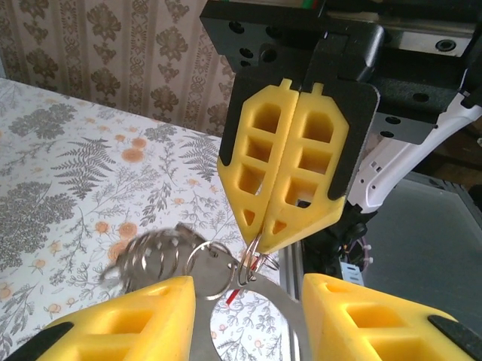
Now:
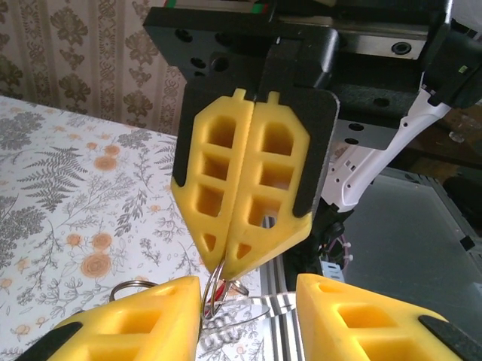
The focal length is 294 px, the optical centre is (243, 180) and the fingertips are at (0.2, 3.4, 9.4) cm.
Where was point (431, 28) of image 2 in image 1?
[478, 27]
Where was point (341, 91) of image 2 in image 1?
[382, 85]
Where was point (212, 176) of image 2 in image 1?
[254, 157]
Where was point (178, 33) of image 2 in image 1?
[232, 25]
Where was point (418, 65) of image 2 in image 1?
[461, 62]
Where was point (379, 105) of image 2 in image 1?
[419, 100]
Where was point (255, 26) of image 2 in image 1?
[304, 21]
